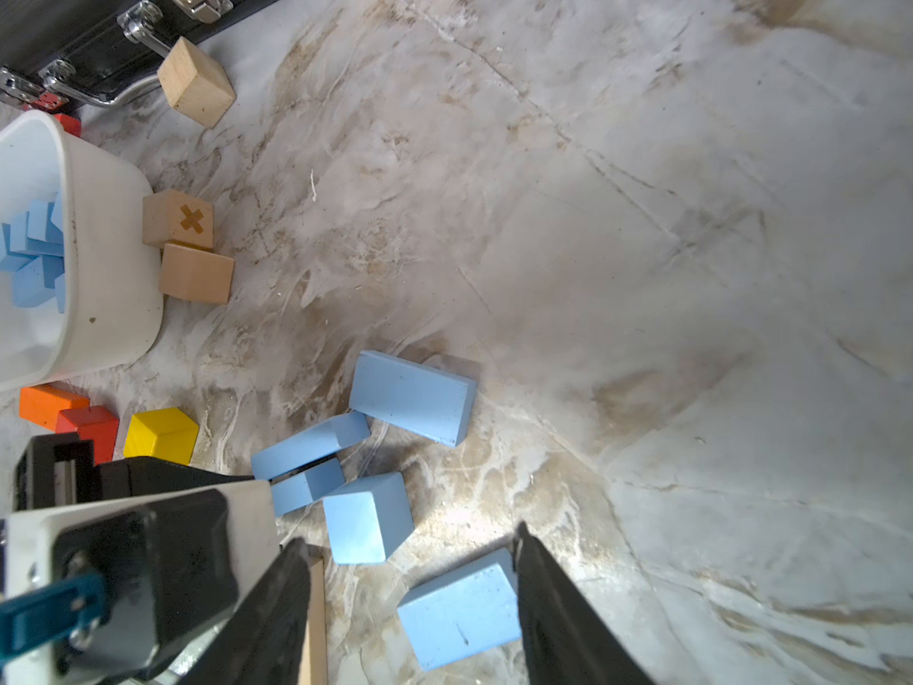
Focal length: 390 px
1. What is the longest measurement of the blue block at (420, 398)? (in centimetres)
6.2 cm
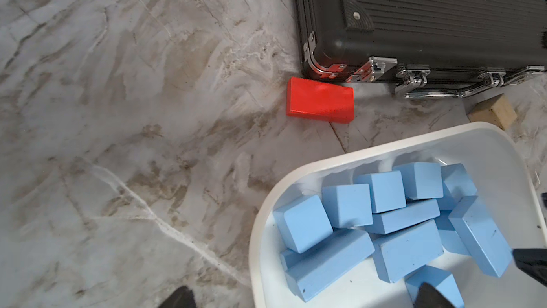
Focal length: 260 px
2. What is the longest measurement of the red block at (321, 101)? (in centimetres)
6.2 cm
